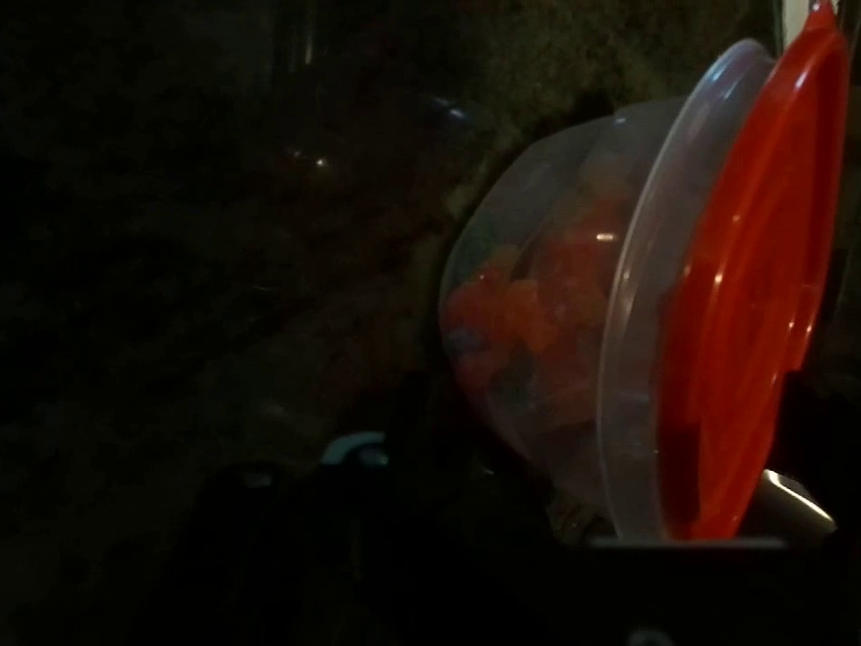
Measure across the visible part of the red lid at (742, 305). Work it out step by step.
Real span ≈ 15.5 cm
Opposite edges: (666, 518), (841, 35)
Apparent span = √((841 − 666)² + (518 − 35)²) = 514 px
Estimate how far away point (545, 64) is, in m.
0.25
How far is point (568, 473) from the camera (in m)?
0.20
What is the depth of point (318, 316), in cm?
18.2
